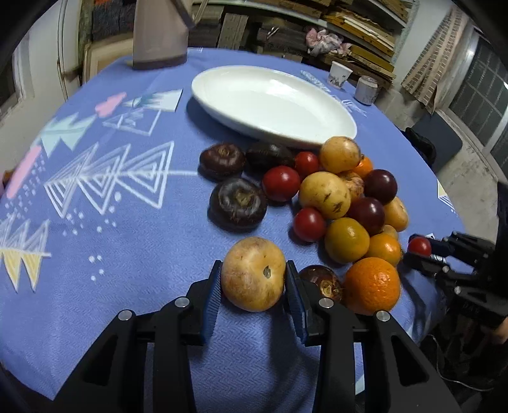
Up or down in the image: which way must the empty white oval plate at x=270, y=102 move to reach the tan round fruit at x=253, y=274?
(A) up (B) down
(B)
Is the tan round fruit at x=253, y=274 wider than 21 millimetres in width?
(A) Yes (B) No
(A)
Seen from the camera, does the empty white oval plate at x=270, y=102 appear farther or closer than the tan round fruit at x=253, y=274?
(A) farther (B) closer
(A)
